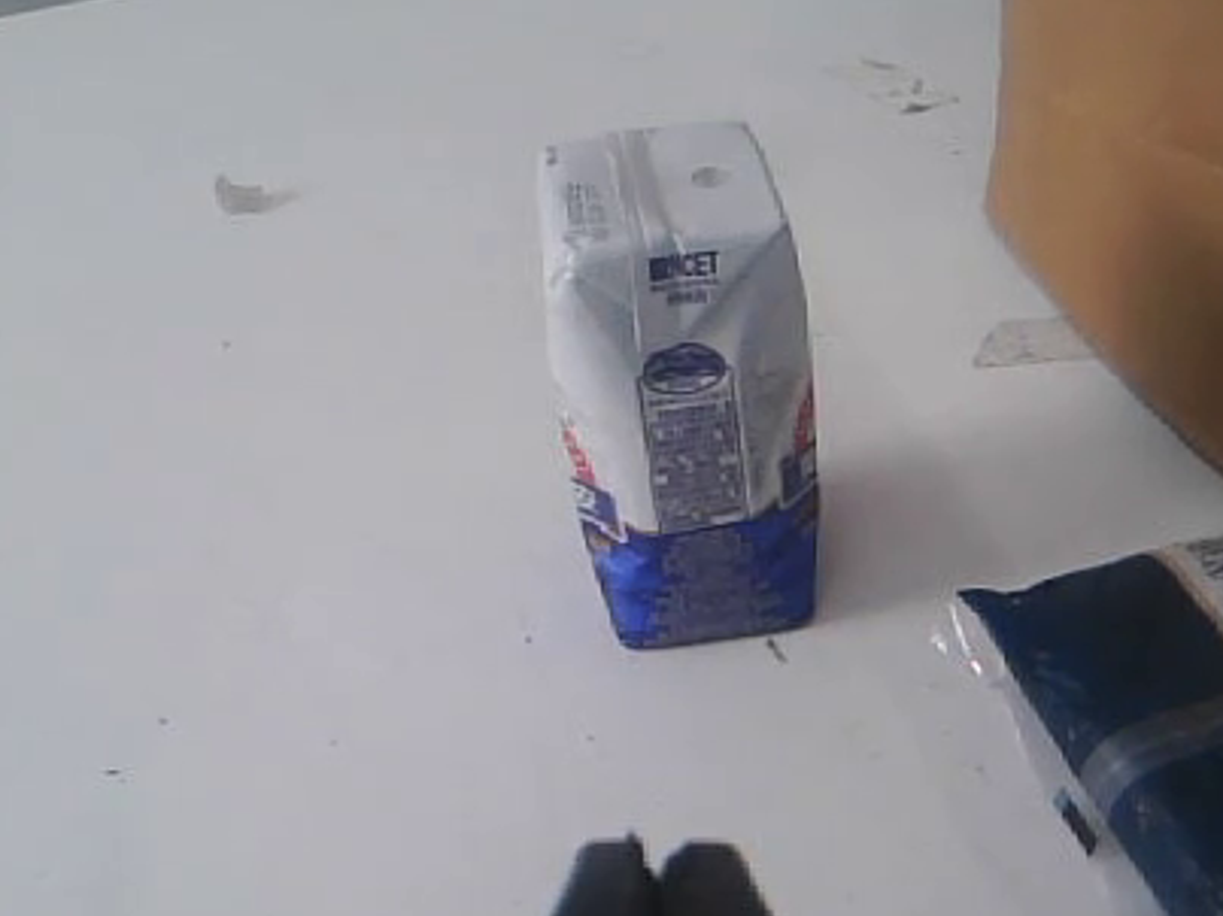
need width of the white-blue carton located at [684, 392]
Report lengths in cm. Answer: Around 5.0 cm across.
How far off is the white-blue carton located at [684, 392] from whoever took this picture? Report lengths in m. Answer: Looks like 0.283 m.
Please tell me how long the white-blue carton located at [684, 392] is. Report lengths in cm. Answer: Around 10.8 cm long.
